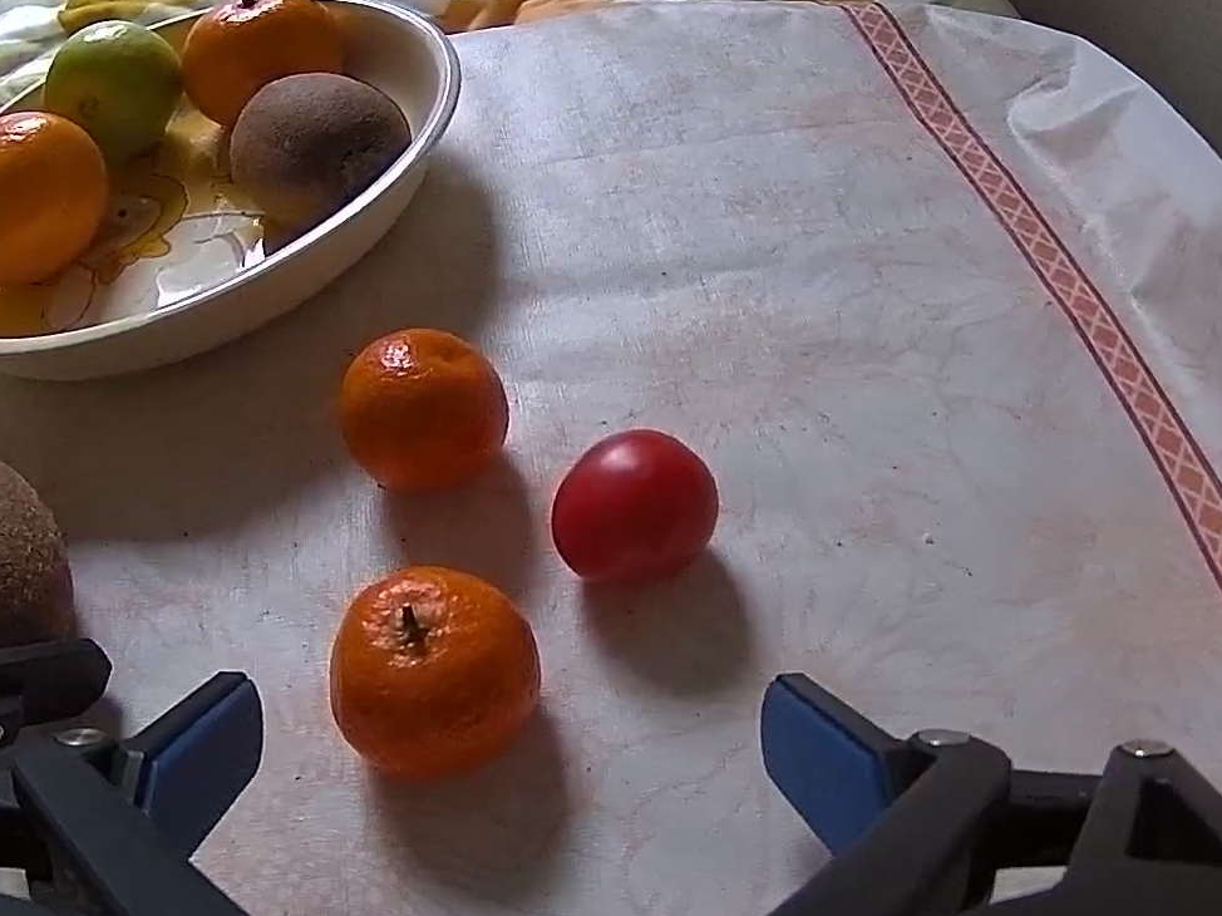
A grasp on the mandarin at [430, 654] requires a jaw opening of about 37 mm.
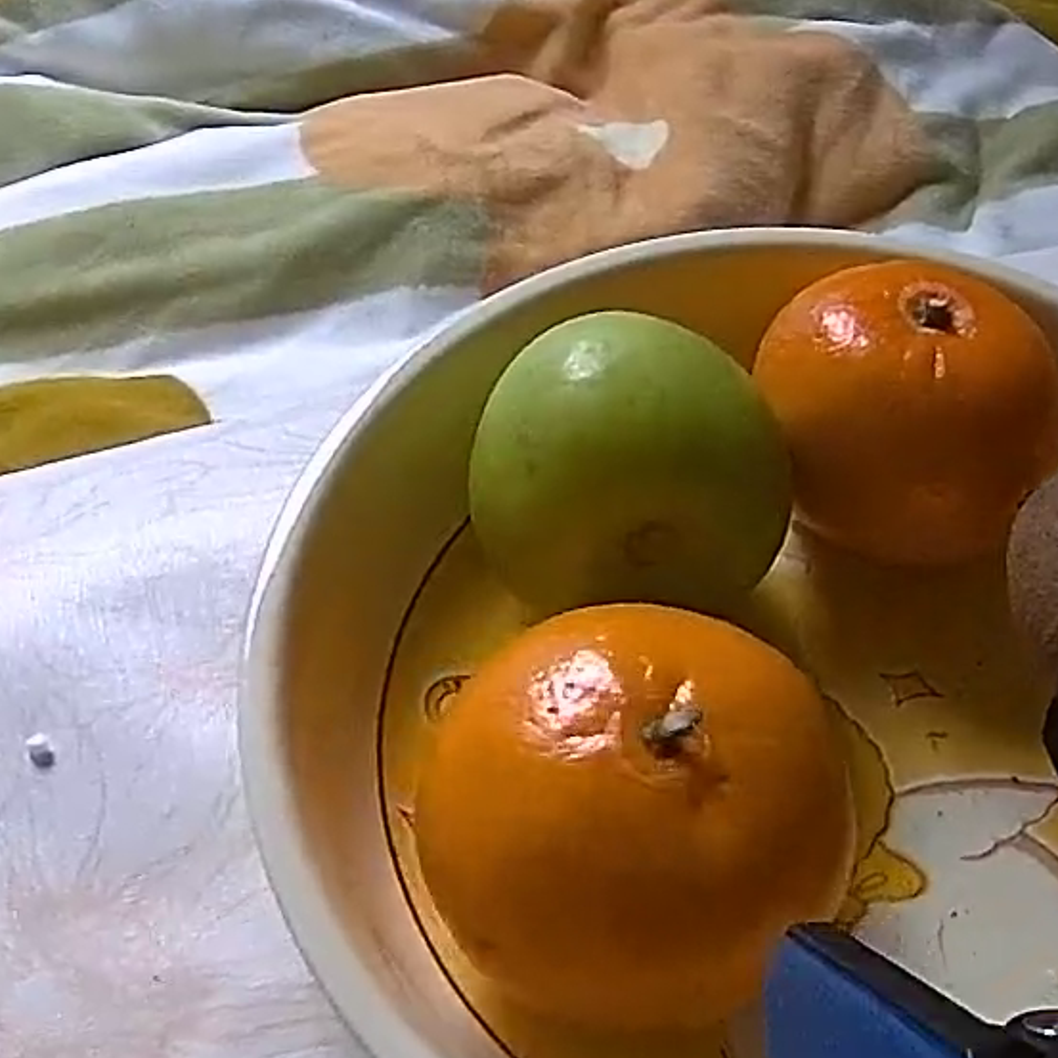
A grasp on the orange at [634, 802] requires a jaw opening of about 60 mm.
